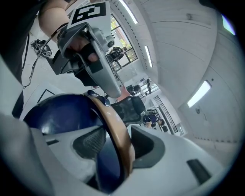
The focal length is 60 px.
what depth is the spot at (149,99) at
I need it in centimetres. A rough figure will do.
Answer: Roughly 739 cm.
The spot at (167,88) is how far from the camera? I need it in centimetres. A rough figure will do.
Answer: Its depth is about 270 cm.
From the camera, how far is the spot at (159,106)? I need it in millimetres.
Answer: Around 2629 mm.
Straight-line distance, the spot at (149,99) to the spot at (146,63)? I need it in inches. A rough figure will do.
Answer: It's about 200 in.
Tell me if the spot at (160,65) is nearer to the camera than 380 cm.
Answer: Yes
